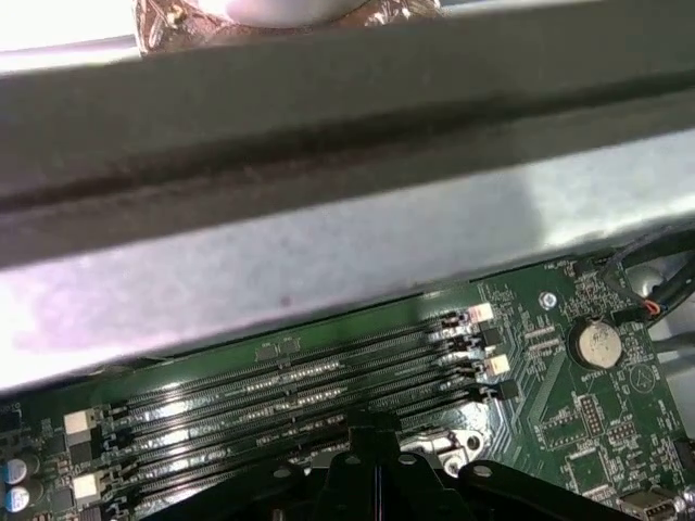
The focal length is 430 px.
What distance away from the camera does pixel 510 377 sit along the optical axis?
18.4cm

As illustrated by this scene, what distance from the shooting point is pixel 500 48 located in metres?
0.031

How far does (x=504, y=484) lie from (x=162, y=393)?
12.7 cm

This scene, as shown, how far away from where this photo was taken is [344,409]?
0.558 ft

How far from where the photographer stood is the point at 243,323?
0.087 ft

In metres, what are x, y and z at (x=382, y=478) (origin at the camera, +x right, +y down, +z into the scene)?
(0.009, 0.049, 0.099)

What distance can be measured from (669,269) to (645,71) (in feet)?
0.777

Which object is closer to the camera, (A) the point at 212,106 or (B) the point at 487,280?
(A) the point at 212,106

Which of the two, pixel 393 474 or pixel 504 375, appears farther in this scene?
pixel 504 375

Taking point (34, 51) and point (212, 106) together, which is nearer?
point (212, 106)

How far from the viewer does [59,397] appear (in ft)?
0.524

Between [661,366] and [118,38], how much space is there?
30.8 centimetres

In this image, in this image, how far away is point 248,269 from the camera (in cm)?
2.7

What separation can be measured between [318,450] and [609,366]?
0.425 feet

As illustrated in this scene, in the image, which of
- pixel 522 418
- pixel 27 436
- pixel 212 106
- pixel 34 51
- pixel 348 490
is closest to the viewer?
pixel 212 106

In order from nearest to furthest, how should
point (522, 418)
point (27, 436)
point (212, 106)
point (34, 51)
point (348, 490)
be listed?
point (212, 106), point (348, 490), point (27, 436), point (522, 418), point (34, 51)

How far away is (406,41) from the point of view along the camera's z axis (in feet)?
0.098

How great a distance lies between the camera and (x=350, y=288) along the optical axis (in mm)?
28

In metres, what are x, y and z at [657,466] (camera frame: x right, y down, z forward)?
(0.135, 0.087, 0.185)

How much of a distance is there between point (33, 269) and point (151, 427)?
15.6cm

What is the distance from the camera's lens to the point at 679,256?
224 mm

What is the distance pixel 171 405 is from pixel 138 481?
0.028 meters

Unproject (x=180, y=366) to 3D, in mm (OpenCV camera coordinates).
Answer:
(-64, 39, 167)
